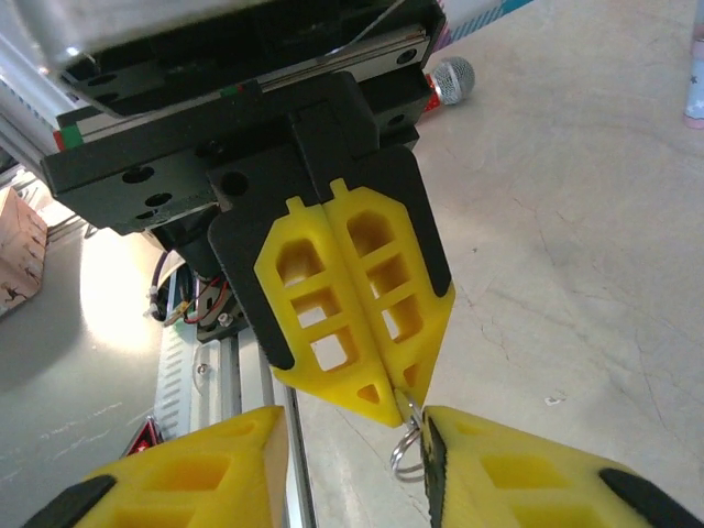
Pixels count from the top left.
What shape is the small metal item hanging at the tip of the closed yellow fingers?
It is a round ring.
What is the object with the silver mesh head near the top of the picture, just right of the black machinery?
A microphone
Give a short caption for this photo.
Robot grippers with a metal key ring
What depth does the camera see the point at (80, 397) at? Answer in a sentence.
The point at (80, 397) has a depth from the camera of 0.435 metres.
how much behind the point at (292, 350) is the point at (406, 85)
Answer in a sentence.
Along the optical axis, the point at (406, 85) is offset behind the point at (292, 350) by 0.030 metres.
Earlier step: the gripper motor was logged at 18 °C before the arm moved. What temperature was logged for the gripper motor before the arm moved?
The gripper motor was logged at 18 °C.
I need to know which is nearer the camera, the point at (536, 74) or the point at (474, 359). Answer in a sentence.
In this photo, of the point at (536, 74) and the point at (474, 359), the one closer to the camera is the point at (474, 359).
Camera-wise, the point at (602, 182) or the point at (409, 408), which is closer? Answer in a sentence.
Between the point at (602, 182) and the point at (409, 408), the lens is nearest to the point at (409, 408).
